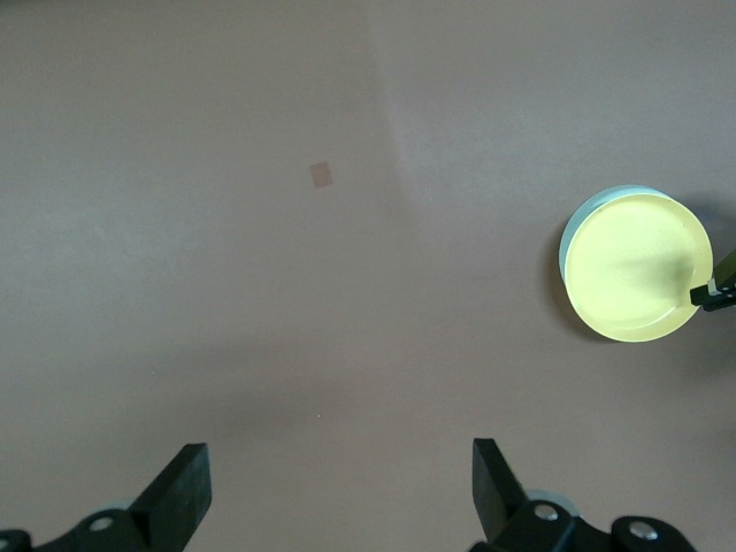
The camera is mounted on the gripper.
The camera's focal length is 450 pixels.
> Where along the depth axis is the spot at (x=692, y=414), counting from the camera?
59.9 cm.
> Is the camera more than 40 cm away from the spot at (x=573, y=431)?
Yep.
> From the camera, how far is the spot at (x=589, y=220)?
56.9 cm.
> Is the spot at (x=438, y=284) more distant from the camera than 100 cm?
Nope.
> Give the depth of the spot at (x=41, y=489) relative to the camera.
60.5 cm.
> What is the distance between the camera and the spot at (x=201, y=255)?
57.6 cm.
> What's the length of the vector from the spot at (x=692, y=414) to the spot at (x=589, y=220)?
30.4 cm.
